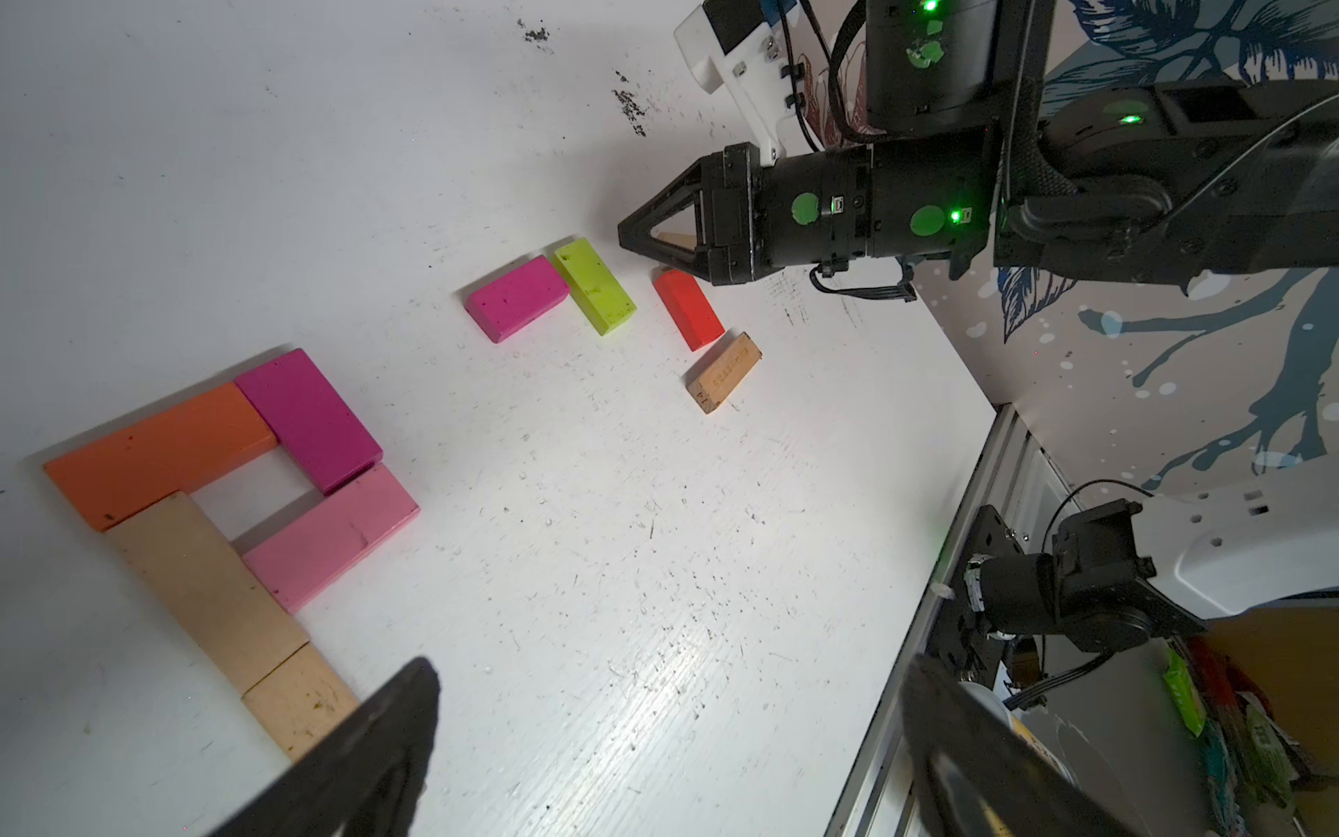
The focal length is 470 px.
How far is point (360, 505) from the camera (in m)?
0.213
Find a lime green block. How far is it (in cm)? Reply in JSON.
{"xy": [597, 291], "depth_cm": 32.1}
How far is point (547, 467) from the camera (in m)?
0.279
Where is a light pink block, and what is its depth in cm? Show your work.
Position in the image: (314, 550)
Edge pixels: (311, 509), (354, 563)
Apparent span = sqrt((354 - 311)^2 + (563 - 509)^2) = 69 px
True span: about 2.9 cm
Distance = focal length * true span / apparent span = 470 * 2.9 / 69 = 19.8 cm
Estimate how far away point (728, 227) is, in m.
0.256
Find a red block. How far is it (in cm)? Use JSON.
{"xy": [694, 306], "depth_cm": 36.8}
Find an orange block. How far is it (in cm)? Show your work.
Position in the image: (174, 451)
Edge pixels: (145, 419), (176, 491)
Apparent span = sqrt((176 - 145)^2 + (491 - 419)^2) = 78 px
True span: about 3.0 cm
Distance = focal length * true span / apparent span = 470 * 3.0 / 78 = 18.1 cm
